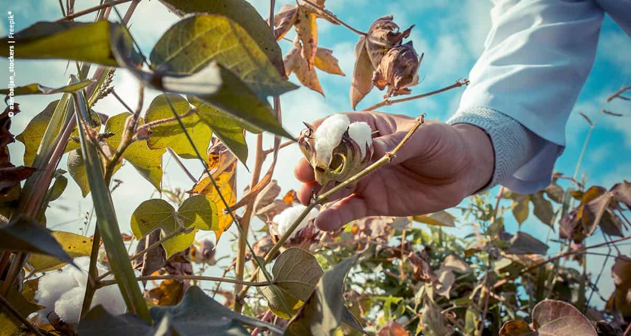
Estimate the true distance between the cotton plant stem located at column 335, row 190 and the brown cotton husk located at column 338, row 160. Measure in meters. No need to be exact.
~0.04 m
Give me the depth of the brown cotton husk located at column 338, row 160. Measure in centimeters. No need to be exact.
~38 cm
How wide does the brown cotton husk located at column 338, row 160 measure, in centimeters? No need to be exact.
~4 cm
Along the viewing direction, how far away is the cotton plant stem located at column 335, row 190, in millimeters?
~345 mm
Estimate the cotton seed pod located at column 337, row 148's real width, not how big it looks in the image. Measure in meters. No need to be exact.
~0.04 m
